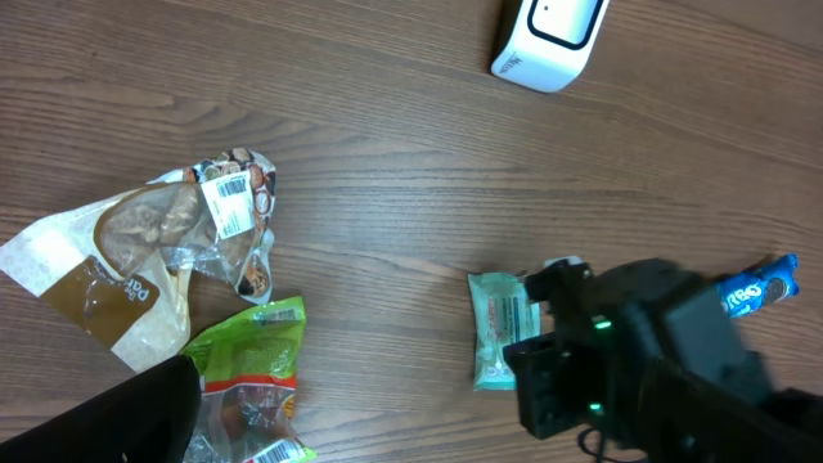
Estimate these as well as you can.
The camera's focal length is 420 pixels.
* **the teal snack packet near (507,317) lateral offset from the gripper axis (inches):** right: 4.0
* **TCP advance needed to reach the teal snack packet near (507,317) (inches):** 11.7
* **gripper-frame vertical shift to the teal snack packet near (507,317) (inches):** down: 8.3
